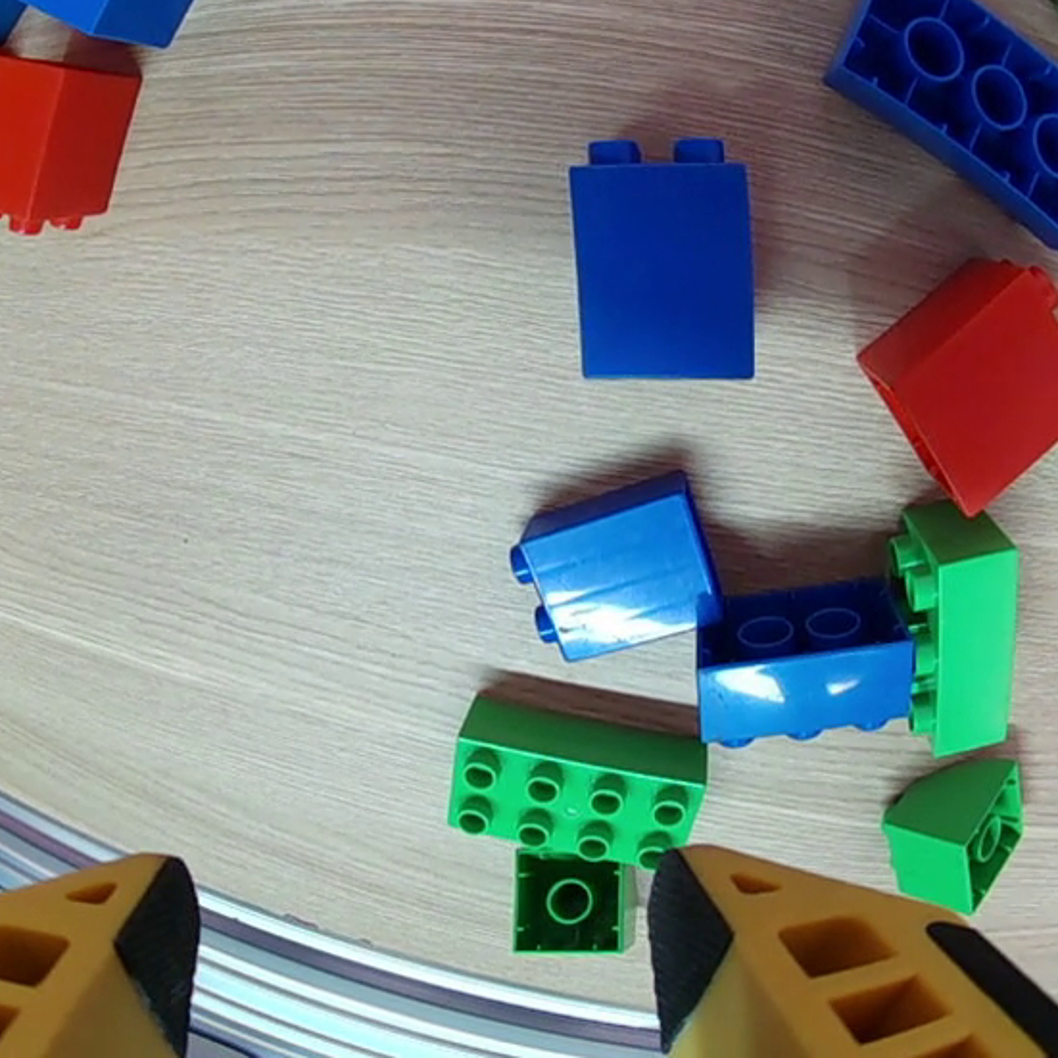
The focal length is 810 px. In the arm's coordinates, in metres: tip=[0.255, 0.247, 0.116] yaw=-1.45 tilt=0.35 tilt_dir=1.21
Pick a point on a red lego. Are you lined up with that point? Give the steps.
Red lego: at (47, 131)
Where the gripper would land: (555, 593)
Offset right in the image ≈ -0.114 m
Offset up in the image ≈ 0.108 m
Image right, in the arm's axes = (cos(yaw), sin(yaw)) = (cos(-1.45), sin(-1.45)) = (0.121, -0.993)
Image up, in the arm's axes = (-sin(yaw), cos(yaw)) = (0.993, 0.121)
Move = offset right × image right + offset up × image up = -0.114 × (0.121, -0.993) + 0.108 × (0.993, 0.121) = (0.093, 0.126) m
New position = tip + move = (0.255, 0.247) + (0.093, 0.126) = (0.348, 0.373) m
Distance to move = √(0.093² + 0.126²) = 0.157 m
Lined up (within 0.02 m)? 0.157 ≥ 0.02, so no
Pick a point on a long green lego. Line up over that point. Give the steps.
Long green lego: at (565, 784)
Where the gripper would land: (555, 593)
Offset right in the image ≈ 0.007 m
Offset up in the image ≈ -0.050 m
Image right, in the arm's axes = (cos(yaw), sin(yaw)) = (cos(-1.45), sin(-1.45)) = (0.121, -0.993)
Image up, in the arm's axes = (-sin(yaw), cos(yaw)) = (0.993, 0.121)
Move = offset right × image right + offset up × image up = 0.007 × (0.121, -0.993) + (-0.050) × (0.993, 0.121) = (-0.049, -0.013) m
New position = tip + move = (0.255, 0.247) + (-0.049, -0.013) = (0.206, 0.234) m
Distance to move = √((-0.049)² + (-0.013)²) = 0.051 m
Lined up before the move (within 0.02 m)? 0.051 ≥ 0.02, so no
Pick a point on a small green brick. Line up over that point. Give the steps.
Small green brick: at (575, 905)
Where the gripper would land: (555, 593)
Offset right in the image ≈ 0.014 m
Offset up in the image ≈ -0.097 m
Image right, in the arm's axes = (cos(yaw), sin(yaw)) = (cos(-1.45), sin(-1.45)) = (0.121, -0.993)
Image up, in the arm's axes = (-sin(yaw), cos(yaw)) = (0.993, 0.121)
Move = offset right × image right + offset up × image up = 0.014 × (0.121, -0.993) + (-0.097) × (0.993, 0.121) = (-0.095, -0.026) m
New position = tip + move = (0.255, 0.247) + (-0.095, -0.026) = (0.160, 0.221) m
Distance to move = √((-0.095)² + (-0.026)²) = 0.098 m
Lined up before the move (within 0.02 m)? 0.098 ≥ 0.02, so no
